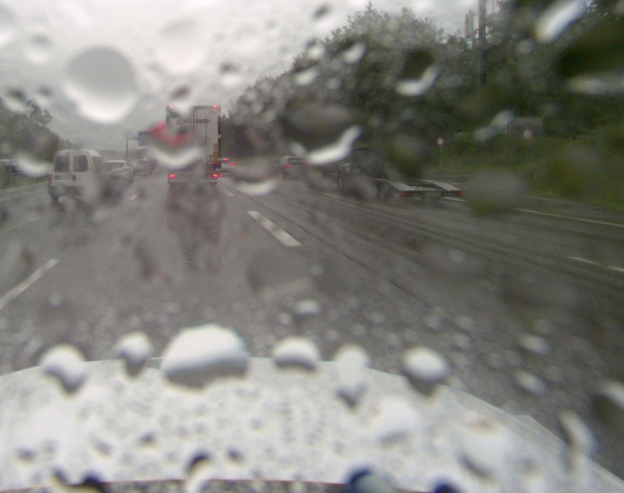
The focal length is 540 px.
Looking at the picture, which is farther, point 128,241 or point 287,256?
point 128,241

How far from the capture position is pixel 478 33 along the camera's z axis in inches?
1951

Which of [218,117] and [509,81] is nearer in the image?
[218,117]

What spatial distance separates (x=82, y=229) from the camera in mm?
17638

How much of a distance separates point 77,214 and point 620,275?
15.3 m

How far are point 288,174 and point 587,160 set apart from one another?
18.0m

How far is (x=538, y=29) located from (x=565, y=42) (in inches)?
667

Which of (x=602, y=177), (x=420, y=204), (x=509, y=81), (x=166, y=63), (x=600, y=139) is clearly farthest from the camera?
(x=509, y=81)

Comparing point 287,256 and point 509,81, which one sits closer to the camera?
point 287,256

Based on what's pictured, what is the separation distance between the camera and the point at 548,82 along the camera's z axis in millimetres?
52495

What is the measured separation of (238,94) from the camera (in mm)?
24261

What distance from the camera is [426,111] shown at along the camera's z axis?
48.7m

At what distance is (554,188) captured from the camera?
22243mm

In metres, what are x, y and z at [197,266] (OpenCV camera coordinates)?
(-5.46, 0.97, 24.91)

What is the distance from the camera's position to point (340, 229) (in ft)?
38.7

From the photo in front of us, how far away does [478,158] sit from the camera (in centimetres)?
4571

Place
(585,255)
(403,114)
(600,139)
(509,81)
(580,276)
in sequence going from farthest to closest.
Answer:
(509,81)
(403,114)
(600,139)
(585,255)
(580,276)

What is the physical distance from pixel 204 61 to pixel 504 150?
29764 millimetres

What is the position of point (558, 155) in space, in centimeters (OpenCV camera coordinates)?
(1016, -410, 2600)

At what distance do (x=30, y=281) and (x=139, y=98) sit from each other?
61.3 ft

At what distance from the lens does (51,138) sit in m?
16.9

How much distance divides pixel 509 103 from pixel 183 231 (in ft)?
140

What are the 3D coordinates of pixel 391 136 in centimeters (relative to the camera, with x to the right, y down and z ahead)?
(665, -991, 5032)
